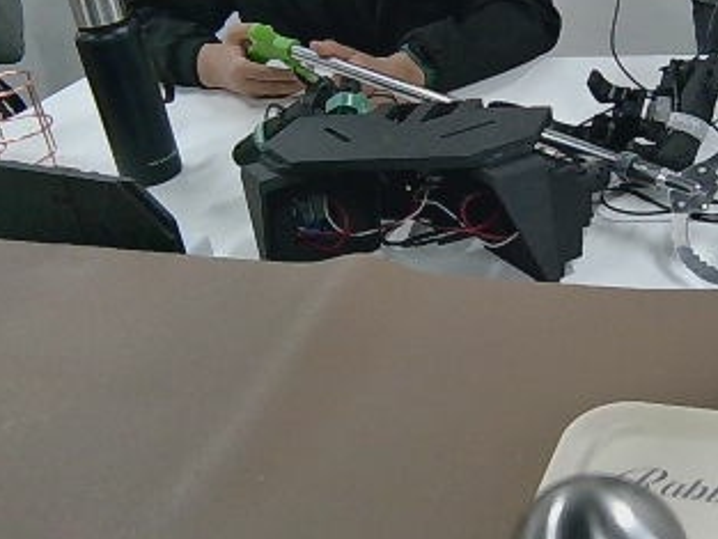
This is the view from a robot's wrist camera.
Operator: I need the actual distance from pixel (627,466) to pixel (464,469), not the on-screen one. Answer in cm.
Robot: 8.5 centimeters
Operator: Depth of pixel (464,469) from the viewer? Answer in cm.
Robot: 55.8 centimeters
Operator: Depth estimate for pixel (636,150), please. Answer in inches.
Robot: 38.5 inches
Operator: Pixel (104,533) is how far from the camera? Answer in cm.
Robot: 58.2 centimeters
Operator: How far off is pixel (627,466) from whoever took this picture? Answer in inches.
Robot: 20.8 inches
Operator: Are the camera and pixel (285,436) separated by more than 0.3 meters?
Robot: yes
